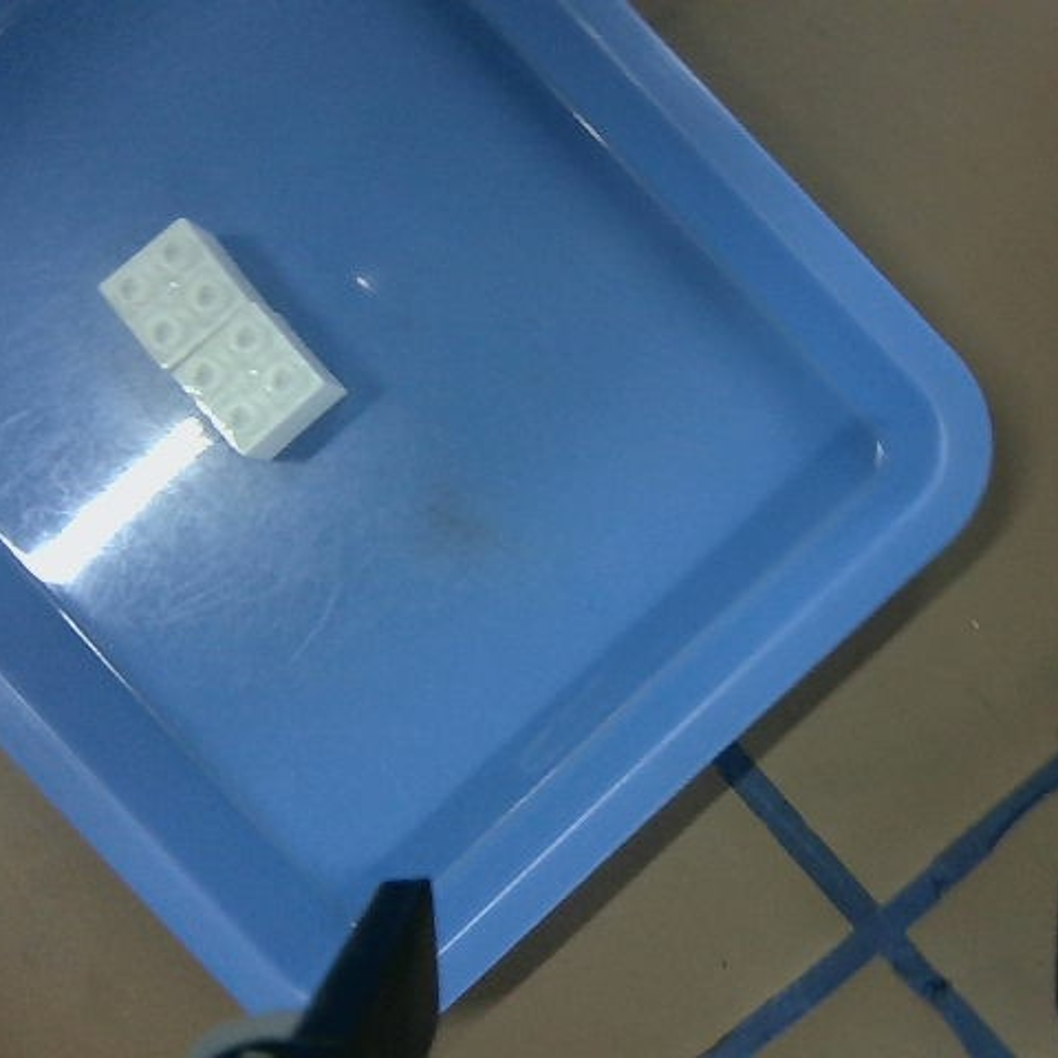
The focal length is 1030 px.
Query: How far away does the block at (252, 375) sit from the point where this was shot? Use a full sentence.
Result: The distance between the lens and the block at (252, 375) is 31 centimeters.
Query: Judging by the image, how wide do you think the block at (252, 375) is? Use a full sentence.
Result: The physical width of the block at (252, 375) comes out to 4 centimeters.
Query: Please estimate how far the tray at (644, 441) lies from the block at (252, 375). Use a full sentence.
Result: From the tray at (644, 441) to the block at (252, 375) it is 12 centimeters.
